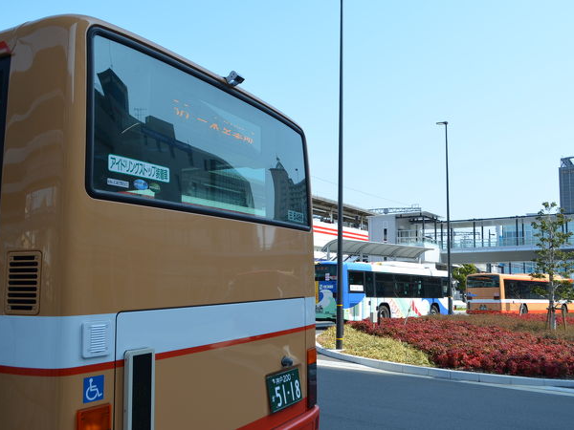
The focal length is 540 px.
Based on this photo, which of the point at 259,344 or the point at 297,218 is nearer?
the point at 259,344

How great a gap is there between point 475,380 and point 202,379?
9.28 metres

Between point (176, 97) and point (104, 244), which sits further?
point (176, 97)

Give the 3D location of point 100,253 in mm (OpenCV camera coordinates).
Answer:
(-858, 179, 2491)

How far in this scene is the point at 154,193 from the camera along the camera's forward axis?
290cm

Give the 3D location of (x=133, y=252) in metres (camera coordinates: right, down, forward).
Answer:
(-0.76, 0.19, 2.66)

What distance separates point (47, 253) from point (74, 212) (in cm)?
21

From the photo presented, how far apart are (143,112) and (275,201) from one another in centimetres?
140

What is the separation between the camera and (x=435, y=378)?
11.1m

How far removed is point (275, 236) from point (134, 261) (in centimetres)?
145

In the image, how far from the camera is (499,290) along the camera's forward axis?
35.1m

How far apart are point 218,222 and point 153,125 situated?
0.70 meters

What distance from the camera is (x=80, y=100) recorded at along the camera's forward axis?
8.43 feet

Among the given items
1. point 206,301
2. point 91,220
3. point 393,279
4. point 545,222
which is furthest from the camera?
point 393,279

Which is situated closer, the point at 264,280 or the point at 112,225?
the point at 112,225

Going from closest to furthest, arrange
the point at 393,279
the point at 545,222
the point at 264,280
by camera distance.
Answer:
the point at 264,280, the point at 545,222, the point at 393,279

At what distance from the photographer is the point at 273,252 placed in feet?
12.8

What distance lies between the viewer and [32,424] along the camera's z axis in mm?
2312

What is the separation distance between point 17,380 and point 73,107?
1255 mm

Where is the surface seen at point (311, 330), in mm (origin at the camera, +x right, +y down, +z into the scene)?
(204, 962, 4499)

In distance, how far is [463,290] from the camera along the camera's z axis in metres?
66.9

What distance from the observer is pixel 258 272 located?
3.70 m

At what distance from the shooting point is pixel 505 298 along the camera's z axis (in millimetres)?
35205
